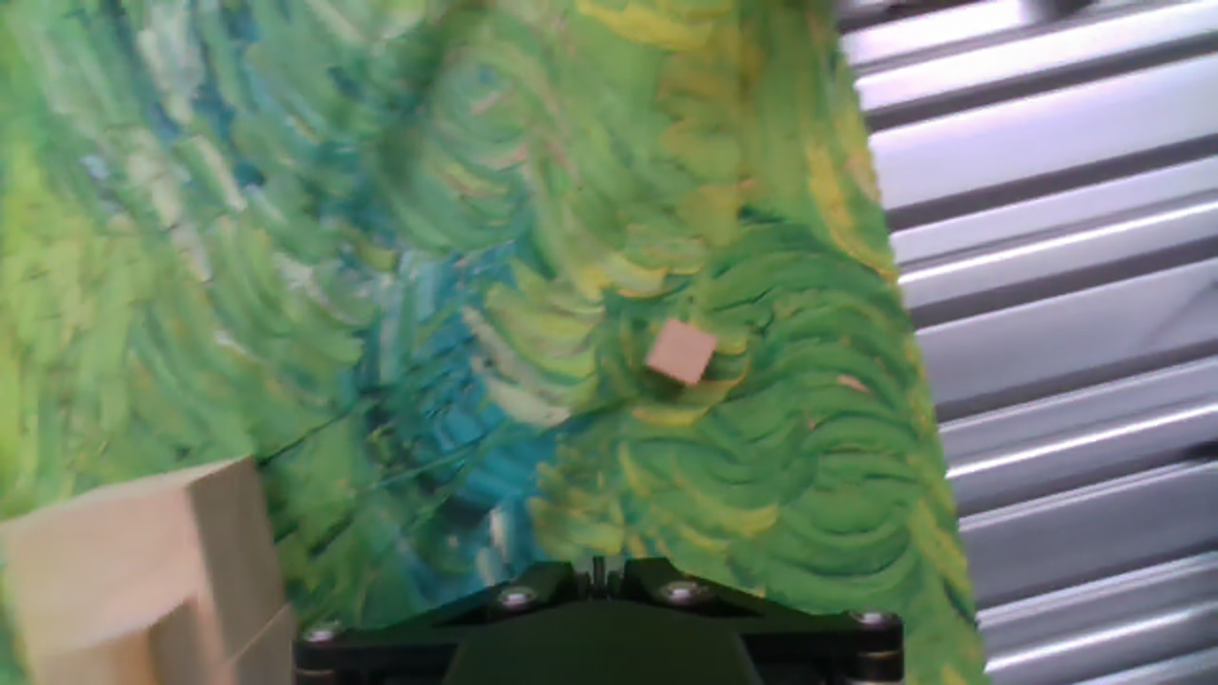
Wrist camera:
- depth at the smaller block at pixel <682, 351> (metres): 0.324
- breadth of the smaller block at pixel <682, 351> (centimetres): 2.2
